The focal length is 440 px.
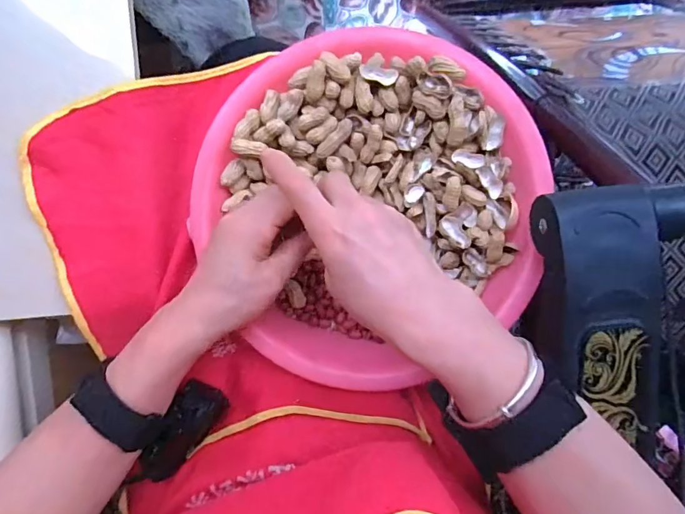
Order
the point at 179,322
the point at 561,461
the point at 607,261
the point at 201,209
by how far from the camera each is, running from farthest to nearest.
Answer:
the point at 201,209 > the point at 179,322 > the point at 607,261 > the point at 561,461

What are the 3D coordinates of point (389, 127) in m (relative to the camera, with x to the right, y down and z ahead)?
(0.037, -0.102, 0.345)

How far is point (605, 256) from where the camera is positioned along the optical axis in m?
0.25

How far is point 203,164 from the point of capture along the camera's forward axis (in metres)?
0.34

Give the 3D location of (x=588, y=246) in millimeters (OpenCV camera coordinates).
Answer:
(139, -6, 247)

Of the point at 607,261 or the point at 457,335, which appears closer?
the point at 457,335

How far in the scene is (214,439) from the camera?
1.052ft

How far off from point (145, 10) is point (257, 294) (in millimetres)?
390

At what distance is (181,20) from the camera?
1.681ft

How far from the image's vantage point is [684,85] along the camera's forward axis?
0.42 meters

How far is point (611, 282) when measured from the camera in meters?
0.25

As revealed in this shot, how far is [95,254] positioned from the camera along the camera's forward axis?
353 millimetres

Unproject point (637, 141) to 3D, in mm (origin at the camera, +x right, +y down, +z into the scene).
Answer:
(271, -107, 402)

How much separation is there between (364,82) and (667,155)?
0.30 meters

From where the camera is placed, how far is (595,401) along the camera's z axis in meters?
0.25

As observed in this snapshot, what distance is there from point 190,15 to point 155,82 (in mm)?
212

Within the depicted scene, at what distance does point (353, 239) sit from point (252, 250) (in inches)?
2.89

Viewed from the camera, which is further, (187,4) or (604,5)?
(604,5)

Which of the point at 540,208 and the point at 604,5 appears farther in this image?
the point at 604,5

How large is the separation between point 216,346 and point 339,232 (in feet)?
0.57

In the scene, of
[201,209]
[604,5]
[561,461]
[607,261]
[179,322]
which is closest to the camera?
[561,461]

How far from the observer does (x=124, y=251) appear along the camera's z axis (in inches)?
14.11

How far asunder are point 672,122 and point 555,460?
35.5 centimetres
